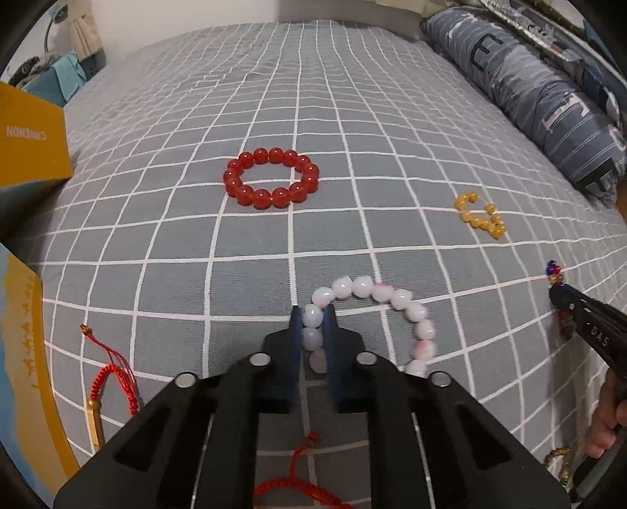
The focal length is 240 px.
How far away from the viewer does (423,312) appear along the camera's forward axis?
126mm

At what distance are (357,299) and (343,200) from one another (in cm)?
7.8

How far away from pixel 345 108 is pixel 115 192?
29.2 cm

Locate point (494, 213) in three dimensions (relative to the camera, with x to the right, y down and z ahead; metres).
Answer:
(0.179, -0.042, 0.183)

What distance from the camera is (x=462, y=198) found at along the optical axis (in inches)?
7.21

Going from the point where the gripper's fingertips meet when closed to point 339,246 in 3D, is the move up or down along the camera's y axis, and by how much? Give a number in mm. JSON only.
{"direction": "up", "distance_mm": 41}

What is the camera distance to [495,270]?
15.0 centimetres

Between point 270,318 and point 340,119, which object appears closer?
point 270,318

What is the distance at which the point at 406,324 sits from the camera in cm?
12.7

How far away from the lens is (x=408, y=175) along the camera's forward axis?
19.8 centimetres

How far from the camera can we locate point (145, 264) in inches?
5.32

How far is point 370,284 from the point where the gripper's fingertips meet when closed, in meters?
0.04

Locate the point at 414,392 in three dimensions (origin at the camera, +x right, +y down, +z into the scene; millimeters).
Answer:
(34, 45, 65)

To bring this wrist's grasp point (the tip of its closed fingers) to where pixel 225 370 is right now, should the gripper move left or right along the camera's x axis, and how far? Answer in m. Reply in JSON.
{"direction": "left", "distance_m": 0.044}

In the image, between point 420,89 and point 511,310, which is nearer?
point 511,310

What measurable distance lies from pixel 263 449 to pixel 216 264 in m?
0.11

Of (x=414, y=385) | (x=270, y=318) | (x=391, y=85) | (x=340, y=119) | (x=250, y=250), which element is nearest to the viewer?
(x=414, y=385)

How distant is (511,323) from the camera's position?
0.13 metres

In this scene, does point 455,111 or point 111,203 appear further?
point 455,111

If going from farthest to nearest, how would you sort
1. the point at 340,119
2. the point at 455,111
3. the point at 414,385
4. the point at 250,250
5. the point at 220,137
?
the point at 455,111, the point at 340,119, the point at 220,137, the point at 250,250, the point at 414,385

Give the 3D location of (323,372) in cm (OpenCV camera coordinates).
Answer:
(0.6, 5.8, 11.1)

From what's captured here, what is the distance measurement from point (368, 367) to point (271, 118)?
272mm

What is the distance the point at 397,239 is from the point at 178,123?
294mm

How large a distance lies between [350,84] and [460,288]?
0.39m

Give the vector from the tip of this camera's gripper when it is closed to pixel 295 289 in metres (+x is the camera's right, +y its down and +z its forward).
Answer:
(-0.009, -0.016, 0.004)

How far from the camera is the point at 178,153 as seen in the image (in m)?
0.20

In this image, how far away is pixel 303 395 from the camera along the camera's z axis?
106 millimetres
